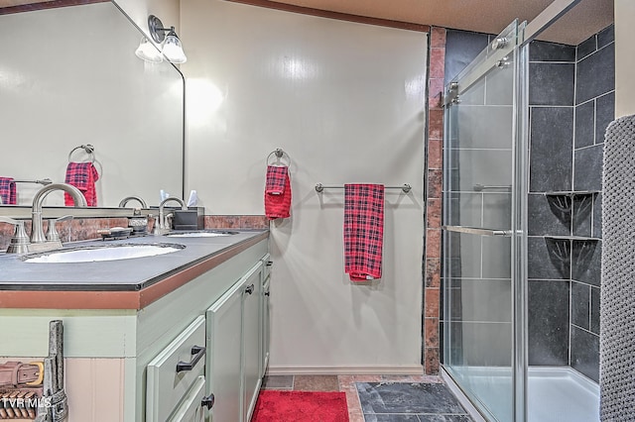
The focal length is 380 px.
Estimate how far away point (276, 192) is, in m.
2.29
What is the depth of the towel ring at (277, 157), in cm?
239.6
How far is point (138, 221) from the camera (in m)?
1.84
